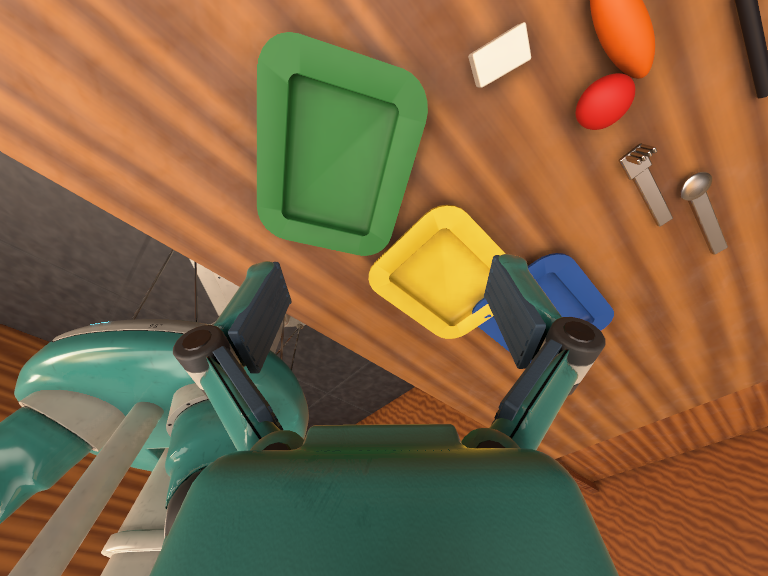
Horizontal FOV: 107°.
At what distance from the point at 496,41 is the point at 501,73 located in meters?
0.03

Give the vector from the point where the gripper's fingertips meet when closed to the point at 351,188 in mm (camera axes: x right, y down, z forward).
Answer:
(-41, -118, 214)

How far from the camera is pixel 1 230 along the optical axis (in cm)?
112.9

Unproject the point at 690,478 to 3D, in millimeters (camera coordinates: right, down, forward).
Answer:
(1479, 919, 1368)

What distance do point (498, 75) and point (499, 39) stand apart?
27 millimetres

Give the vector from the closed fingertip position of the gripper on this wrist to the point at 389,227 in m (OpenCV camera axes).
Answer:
(0.006, -0.074, 0.230)

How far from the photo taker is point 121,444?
478mm

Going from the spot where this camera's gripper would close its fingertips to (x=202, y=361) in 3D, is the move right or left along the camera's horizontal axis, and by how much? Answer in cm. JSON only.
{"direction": "left", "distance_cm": 5.8}

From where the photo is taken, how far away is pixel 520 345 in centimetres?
10.3

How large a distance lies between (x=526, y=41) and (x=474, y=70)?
48 millimetres

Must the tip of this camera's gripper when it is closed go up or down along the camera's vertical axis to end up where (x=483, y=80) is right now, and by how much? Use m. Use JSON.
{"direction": "up", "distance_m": 0.199}

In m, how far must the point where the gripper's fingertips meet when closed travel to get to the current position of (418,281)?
0.30

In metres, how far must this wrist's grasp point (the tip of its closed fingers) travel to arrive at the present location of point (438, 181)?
0.26

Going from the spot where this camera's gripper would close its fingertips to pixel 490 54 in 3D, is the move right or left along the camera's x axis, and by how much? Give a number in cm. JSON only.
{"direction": "right", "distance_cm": 9.9}

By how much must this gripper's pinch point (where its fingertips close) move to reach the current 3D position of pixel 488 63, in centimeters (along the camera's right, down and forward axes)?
(9.9, -21.0, 13.5)

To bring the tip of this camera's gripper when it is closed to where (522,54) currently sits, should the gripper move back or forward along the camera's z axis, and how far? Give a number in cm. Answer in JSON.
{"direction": "forward", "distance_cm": 13.1}

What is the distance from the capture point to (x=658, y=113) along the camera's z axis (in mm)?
315

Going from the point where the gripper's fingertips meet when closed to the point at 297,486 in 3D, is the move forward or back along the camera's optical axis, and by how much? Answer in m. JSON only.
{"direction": "back", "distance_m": 0.088}

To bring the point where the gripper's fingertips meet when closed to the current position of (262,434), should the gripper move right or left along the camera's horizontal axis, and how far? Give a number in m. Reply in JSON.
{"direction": "left", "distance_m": 0.033}

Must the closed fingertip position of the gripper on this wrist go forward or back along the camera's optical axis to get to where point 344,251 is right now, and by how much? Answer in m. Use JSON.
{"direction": "forward", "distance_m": 0.249}
